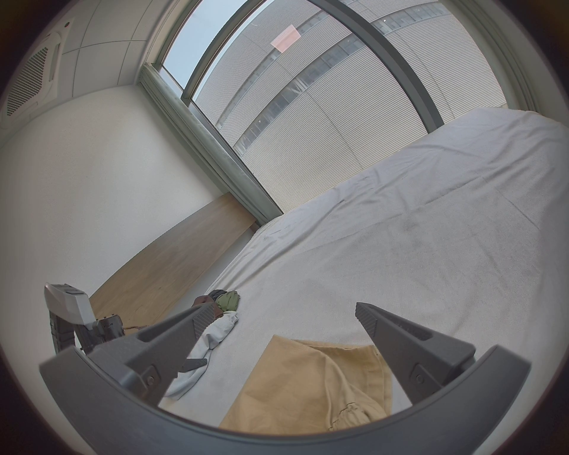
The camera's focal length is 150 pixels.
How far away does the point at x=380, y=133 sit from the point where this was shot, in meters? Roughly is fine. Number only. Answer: 0.82
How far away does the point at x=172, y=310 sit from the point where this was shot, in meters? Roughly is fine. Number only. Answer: 0.74
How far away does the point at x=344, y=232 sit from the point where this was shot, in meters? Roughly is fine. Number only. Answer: 0.45
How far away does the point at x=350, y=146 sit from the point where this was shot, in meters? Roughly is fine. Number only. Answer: 0.95
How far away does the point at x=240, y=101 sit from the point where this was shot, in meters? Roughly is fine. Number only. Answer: 1.06
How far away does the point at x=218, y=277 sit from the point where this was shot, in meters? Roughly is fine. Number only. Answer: 0.95
